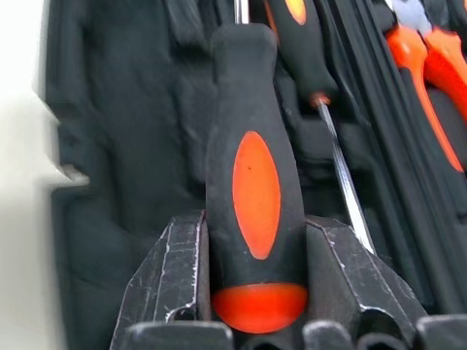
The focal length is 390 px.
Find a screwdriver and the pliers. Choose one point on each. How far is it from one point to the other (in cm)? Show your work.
Screwdriver: pixel (254, 203), depth ≈ 9.1 cm
Pliers: pixel (427, 54), depth ≈ 19.1 cm
Gap in the image plane ≈ 12.1 cm
Depth gap = 19.1 - 9.1 = 10.0 cm
Distance = sqrt(gap in the image plane^2 + depth gap^2) = sqrt(12.1^2 + 10.0^2) = 15.7 cm
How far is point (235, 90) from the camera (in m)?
0.101
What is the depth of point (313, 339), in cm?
5.4
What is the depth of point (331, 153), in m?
0.163
